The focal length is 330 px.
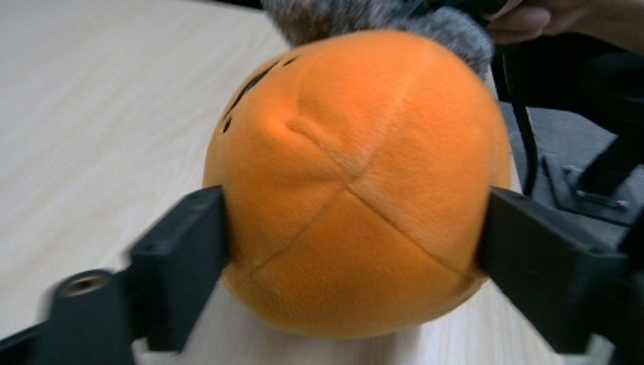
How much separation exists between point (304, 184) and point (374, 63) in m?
0.038

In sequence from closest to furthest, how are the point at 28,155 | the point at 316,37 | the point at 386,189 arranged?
the point at 386,189 → the point at 316,37 → the point at 28,155

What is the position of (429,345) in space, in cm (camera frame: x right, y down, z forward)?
(4.9, 7.5, 15.1)

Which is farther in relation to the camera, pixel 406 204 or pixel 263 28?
pixel 263 28

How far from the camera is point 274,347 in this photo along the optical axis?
145 millimetres

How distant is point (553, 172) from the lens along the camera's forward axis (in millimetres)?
1280

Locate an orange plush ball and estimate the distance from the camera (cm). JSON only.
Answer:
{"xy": [357, 189], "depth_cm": 8.3}

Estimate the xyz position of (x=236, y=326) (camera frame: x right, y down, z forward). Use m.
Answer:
(-0.039, 0.065, 0.150)

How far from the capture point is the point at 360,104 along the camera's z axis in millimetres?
83

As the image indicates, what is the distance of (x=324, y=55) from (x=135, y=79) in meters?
0.260

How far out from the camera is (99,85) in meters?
0.273

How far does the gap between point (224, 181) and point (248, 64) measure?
0.261 m

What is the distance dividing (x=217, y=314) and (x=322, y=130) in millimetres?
115

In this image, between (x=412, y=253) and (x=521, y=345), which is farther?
(x=521, y=345)

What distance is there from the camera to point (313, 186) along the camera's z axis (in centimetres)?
8.3

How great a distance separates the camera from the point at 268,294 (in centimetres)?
8.5

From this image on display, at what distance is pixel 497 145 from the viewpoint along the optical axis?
8.8 cm

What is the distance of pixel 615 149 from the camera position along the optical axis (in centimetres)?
109.2
